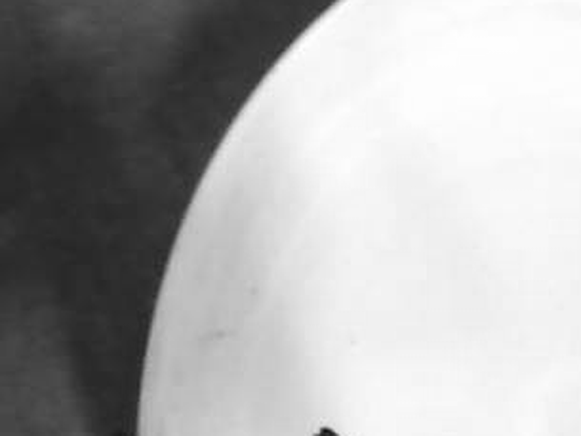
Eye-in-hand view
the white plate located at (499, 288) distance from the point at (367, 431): 42 mm.
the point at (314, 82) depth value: 160 mm.
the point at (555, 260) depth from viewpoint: 191 mm.
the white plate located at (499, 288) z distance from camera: 185 mm.
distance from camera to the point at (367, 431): 170 mm.
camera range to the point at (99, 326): 172 mm.
